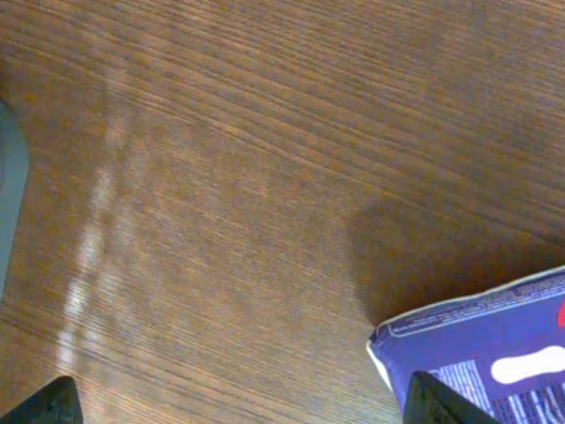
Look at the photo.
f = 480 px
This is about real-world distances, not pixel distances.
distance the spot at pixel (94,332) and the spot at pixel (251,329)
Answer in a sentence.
The 3D distance between the spot at pixel (94,332) and the spot at pixel (251,329) comes to 102 millimetres.
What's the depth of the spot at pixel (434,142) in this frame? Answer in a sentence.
The z-distance from the camera to the spot at pixel (434,142) is 248 millimetres.
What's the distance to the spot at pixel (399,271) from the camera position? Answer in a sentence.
From the lens, the spot at pixel (399,271) is about 260 millimetres away.
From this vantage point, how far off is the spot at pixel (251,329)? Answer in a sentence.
From the lens, the spot at pixel (251,329) is about 275 millimetres away.
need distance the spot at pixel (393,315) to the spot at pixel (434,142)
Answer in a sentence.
Going straight from the spot at pixel (393,315) to the spot at pixel (434,142) covers 94 millimetres.
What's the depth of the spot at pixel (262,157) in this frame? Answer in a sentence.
The depth at the spot at pixel (262,157) is 260 millimetres.
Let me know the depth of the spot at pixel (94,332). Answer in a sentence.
The distance between the lens and the spot at pixel (94,332) is 289 millimetres.
